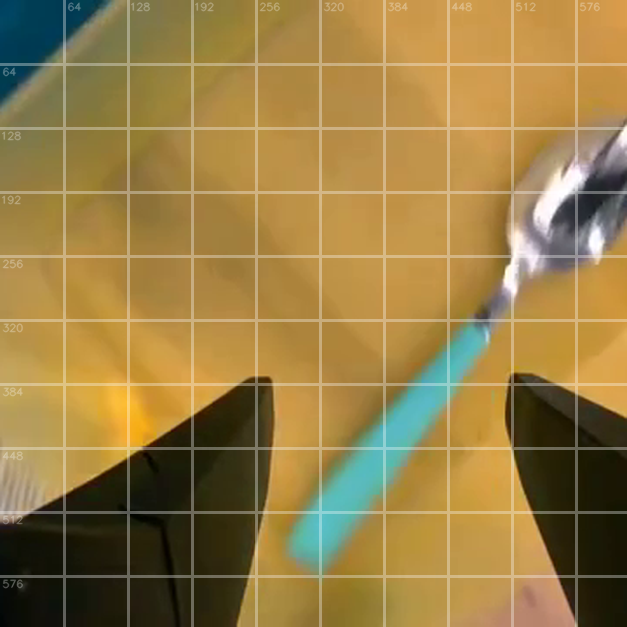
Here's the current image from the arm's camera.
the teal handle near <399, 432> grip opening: 1.8 cm
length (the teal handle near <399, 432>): 11.2 cm
